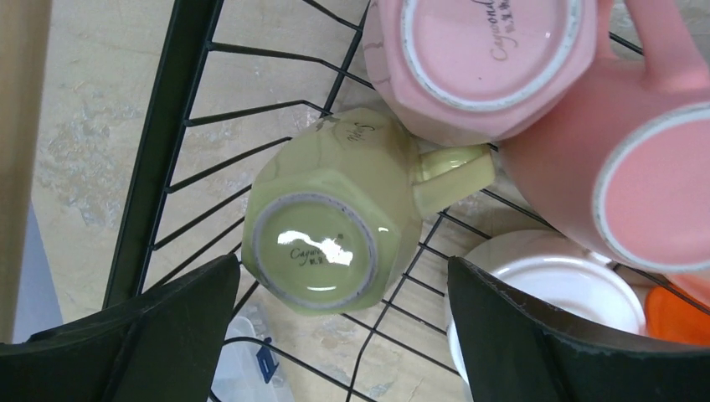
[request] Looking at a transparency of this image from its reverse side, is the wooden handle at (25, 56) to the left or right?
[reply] right
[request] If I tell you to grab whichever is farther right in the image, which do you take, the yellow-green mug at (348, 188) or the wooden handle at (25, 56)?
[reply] the yellow-green mug
